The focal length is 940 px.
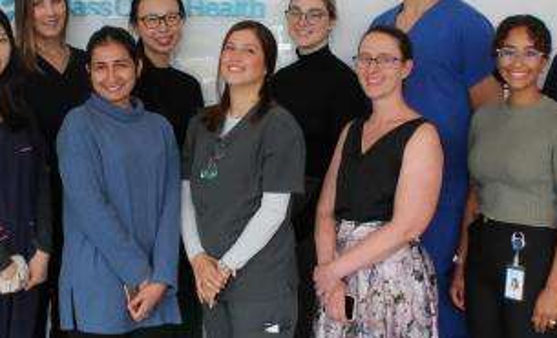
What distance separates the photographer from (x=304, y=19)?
3.23 m

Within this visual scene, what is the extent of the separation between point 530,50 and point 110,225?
1.37 metres

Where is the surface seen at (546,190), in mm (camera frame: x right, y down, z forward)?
(820, 66, 2900)

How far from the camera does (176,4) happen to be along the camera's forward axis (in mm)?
3287

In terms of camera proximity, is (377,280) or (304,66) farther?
(304,66)

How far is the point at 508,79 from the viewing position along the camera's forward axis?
292cm

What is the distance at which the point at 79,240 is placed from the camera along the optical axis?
2.89 m

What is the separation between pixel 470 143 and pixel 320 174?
52 centimetres

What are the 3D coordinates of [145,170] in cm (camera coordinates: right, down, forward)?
(-41, 0, 287)

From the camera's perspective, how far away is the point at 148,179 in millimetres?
2878

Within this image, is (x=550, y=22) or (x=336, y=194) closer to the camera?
(x=336, y=194)

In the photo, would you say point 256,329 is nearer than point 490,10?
Yes

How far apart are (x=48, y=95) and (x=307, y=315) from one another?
3.89 feet

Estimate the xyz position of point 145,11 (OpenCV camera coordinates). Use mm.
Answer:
(-464, -547, 3260)

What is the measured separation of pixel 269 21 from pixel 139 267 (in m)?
1.34

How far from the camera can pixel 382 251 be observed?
2.75 metres

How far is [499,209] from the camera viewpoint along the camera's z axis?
295 centimetres

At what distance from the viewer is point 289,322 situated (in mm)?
2874

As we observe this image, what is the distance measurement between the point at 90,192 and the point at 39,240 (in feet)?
1.03

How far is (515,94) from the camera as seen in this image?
2950 mm

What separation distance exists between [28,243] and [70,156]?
35 cm
